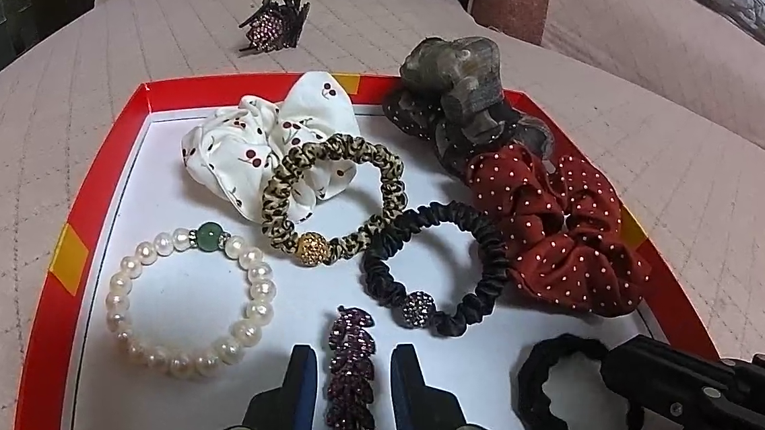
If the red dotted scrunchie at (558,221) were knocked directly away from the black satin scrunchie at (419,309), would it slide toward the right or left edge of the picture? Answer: right
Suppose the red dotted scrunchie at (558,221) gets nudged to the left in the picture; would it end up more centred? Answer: yes
